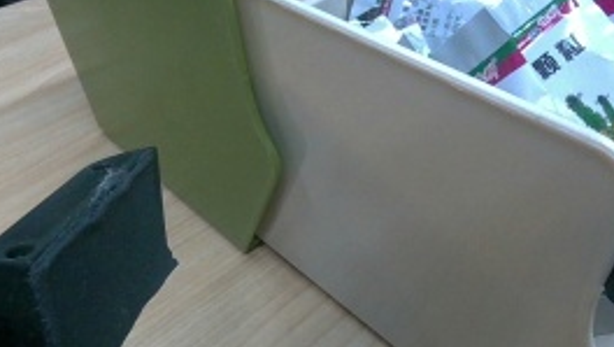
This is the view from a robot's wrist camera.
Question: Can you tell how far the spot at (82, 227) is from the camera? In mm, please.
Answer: About 73 millimetres from the camera.

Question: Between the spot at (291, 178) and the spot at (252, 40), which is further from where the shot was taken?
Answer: The farther one is the spot at (291, 178).

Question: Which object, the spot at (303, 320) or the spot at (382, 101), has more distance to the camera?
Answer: The spot at (303, 320), it's more distant.

